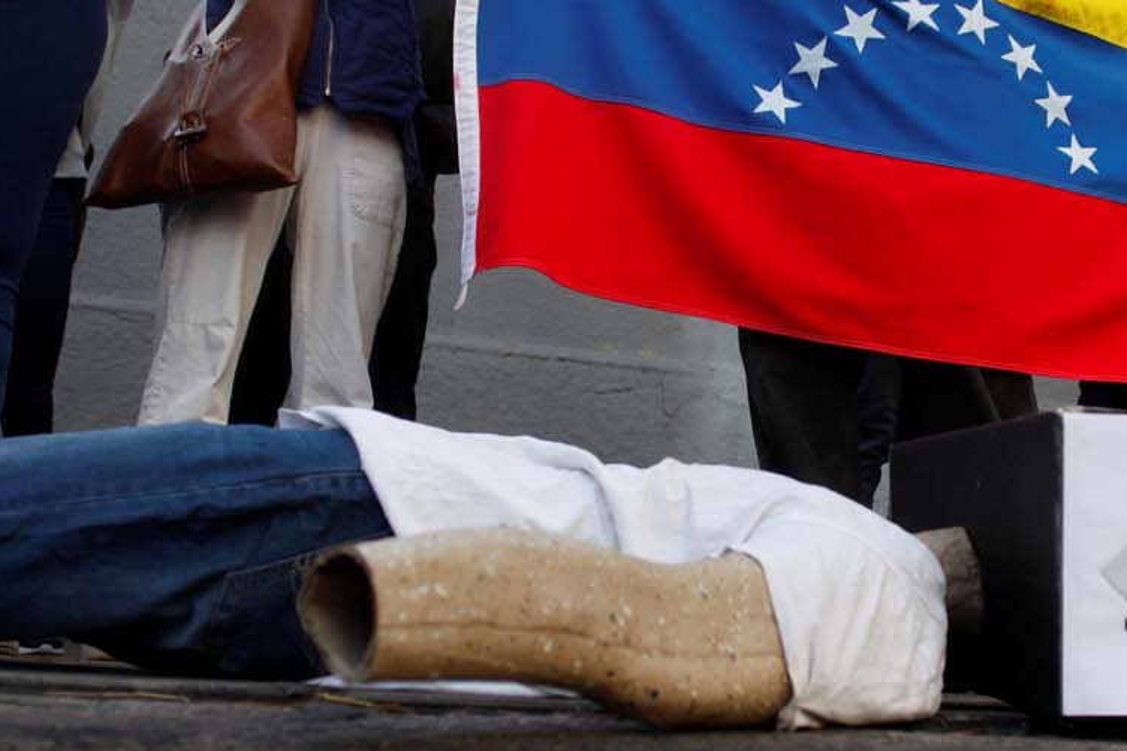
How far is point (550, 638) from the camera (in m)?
1.463
